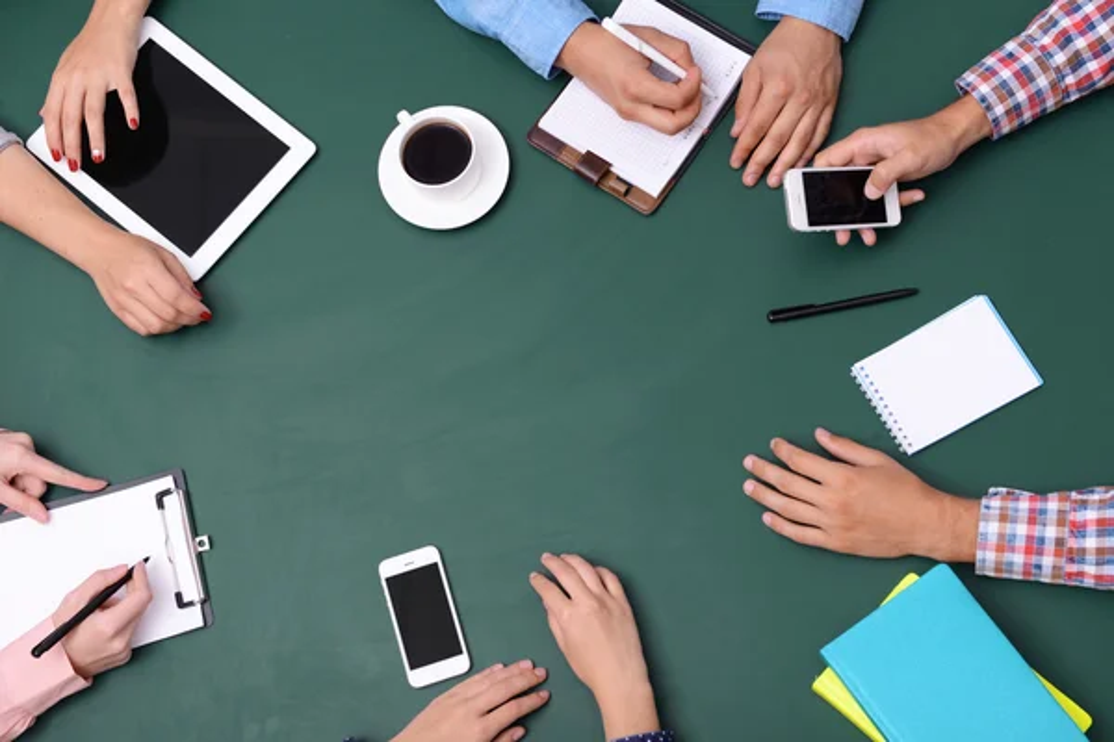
**What is the distance between the spiral notebook at column 945, row 375 and the white saucer at column 439, row 206, measured point to point? Tell me briefly.**
Best guess: 0.5 meters.

**Depth of the white saucer from the viewer? Tell me briefly.**
Somewhere near 1.3 meters.

**distance from camera to the white smartphone at column 424, row 616? Answer in a sentence.**
I'd estimate 1.3 meters.

**what depth is the white tablet at
Answer in a sentence.**
It's 1.3 meters away.

**Could you estimate how far the spot at pixel column 78, row 622 is from the camera? Tell me briefly.**
Roughly 1.2 meters.

**What distance is there between the white tablet at column 184, row 153 and the white smartphone at column 424, row 616? Tell me briefly.**
About 0.5 meters, straight-line.

**How far does the spiral notebook lie from the point of view of this shot? Tell me briefly.**
Somewhere near 1.3 meters.

